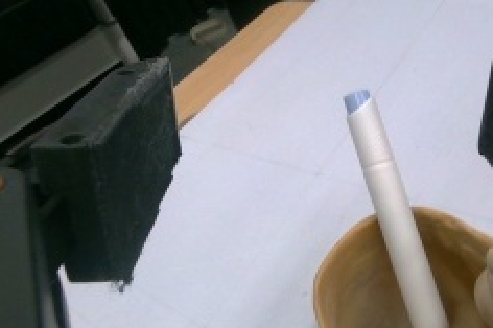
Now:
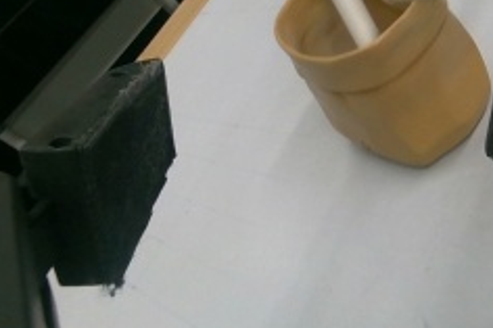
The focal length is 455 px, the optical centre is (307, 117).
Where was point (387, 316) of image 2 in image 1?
out of view
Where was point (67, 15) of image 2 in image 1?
[15, 48]
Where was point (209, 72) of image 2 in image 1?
[179, 226]
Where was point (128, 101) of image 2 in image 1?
on the gripper
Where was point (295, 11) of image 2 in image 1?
[340, 265]
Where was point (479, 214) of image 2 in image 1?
out of view
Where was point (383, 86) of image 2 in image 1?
out of view
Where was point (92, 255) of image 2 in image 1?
on the gripper
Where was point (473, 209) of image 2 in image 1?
out of view
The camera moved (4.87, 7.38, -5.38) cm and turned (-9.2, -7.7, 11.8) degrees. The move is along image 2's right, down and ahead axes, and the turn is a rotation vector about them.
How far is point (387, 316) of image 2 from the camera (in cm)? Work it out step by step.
Match in image 1: out of view, so can't triangulate
Depth ≈ 18.6 cm
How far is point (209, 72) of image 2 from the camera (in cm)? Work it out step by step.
Match in image 1: (179, 226)
Lens distortion: small
Without the rotation = (179, 226) rotated by (9.2, 7.7, -11.8) degrees = (261, 166)
Shift in y = 166 - 72 = 94 px
Pixels from centre = 166 - 117 = 49 px
Depth = (focal length · move down - pixels from centre · move ahead) / shift = (455 · 7.38 - 49 · (-5.38)) / 94 = (3357.9 - (-263.62)) / 94 = 3621.52 / 94 = 38.5 cm
